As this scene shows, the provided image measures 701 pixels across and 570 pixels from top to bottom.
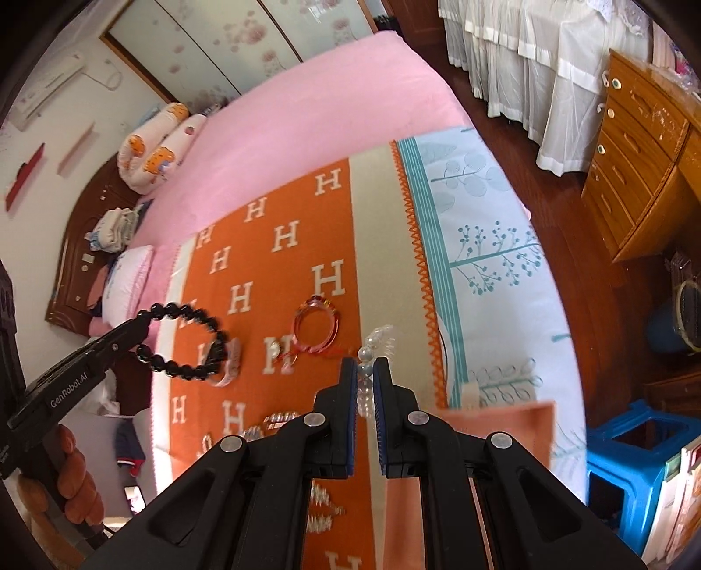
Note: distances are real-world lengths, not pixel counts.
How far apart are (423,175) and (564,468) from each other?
1.257 feet

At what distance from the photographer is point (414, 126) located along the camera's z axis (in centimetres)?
56.4

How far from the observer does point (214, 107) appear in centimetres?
176.9

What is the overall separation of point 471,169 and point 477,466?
35.3 cm

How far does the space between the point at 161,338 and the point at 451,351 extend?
53.8 centimetres

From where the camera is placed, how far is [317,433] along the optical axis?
2.75 inches

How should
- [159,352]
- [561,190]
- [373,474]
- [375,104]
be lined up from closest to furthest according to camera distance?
[373,474]
[159,352]
[375,104]
[561,190]

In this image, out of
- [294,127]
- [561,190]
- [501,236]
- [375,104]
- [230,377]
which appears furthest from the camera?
[561,190]

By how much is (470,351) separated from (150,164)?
6.659 ft

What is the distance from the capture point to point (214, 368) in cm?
33.1

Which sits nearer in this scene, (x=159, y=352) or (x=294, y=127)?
(x=159, y=352)

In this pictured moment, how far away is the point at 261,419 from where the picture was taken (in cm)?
29.0

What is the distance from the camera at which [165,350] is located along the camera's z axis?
1.379 feet

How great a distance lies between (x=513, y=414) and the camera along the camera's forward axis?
0.633 feet

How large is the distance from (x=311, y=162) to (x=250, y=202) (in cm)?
27.8

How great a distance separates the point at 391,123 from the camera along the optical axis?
0.600m

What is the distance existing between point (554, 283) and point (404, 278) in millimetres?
165

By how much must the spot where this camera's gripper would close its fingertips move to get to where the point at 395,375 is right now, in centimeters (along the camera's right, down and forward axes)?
(3.1, 3.5, 12.4)

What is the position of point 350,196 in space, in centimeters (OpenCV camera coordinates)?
(-1.6, -15.0, 36.4)

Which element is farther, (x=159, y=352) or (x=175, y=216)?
(x=175, y=216)

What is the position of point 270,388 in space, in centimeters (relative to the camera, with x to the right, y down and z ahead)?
(-11.1, 10.5, 30.1)

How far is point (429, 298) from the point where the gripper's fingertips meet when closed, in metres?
0.160

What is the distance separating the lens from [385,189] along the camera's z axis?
1.127 feet

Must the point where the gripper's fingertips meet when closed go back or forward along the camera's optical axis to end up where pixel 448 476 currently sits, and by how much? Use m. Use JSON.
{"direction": "back", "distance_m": 0.078}

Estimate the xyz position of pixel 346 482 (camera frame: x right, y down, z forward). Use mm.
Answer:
(-15, 184, 229)

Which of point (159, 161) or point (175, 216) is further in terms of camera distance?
point (159, 161)

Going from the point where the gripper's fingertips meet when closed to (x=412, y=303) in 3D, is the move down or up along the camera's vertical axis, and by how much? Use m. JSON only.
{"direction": "up", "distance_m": 0.034}
